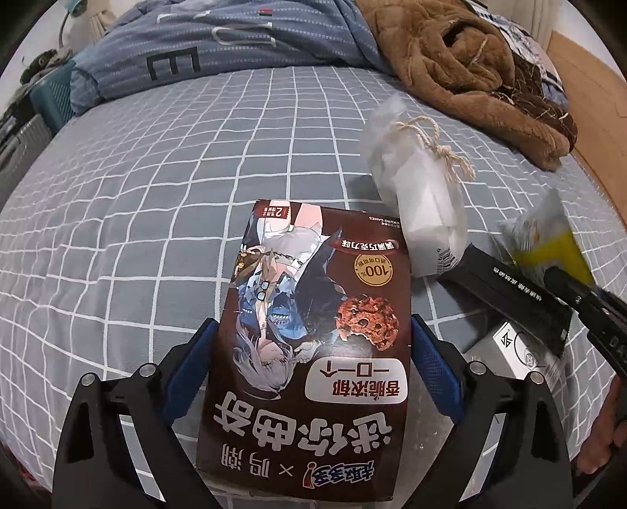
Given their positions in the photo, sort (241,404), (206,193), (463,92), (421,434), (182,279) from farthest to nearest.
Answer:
1. (463,92)
2. (206,193)
3. (182,279)
4. (421,434)
5. (241,404)

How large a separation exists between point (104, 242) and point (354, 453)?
0.252 meters

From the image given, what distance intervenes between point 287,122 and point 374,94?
23.5cm

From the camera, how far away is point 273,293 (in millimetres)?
107

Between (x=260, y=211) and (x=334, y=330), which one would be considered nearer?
(x=334, y=330)

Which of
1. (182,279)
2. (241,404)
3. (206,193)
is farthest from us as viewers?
(206,193)

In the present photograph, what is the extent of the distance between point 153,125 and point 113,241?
0.261m

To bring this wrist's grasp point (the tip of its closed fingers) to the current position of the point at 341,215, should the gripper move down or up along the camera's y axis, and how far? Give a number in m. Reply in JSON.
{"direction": "up", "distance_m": 0.058}

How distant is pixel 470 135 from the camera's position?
1.094 feet

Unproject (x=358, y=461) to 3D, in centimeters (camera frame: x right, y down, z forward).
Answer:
(1.9, 8.1, 6.9)

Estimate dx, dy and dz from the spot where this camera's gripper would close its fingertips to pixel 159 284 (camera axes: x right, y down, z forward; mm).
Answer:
(-110, -15, 19)

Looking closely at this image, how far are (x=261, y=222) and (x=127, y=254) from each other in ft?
0.439

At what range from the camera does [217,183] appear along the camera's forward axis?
0.687ft

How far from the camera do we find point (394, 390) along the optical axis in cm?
8.5

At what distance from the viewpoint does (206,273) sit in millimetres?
158

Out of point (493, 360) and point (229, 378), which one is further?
point (493, 360)

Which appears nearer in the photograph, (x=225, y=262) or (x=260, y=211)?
(x=260, y=211)

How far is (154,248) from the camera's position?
16.6 centimetres

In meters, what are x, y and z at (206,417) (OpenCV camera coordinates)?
(-0.044, 0.068, 0.078)

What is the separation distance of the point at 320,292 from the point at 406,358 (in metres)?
0.049

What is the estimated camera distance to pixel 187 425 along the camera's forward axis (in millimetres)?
106

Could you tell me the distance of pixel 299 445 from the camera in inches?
2.88

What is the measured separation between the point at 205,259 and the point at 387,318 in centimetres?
13.0

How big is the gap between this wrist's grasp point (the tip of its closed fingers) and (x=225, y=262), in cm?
7.6

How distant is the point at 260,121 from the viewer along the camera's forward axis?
29.0cm

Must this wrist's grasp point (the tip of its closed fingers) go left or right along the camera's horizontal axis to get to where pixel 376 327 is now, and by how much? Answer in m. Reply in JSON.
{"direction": "right", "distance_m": 0.029}

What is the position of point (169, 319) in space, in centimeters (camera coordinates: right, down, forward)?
(-9.6, 4.2, 13.8)
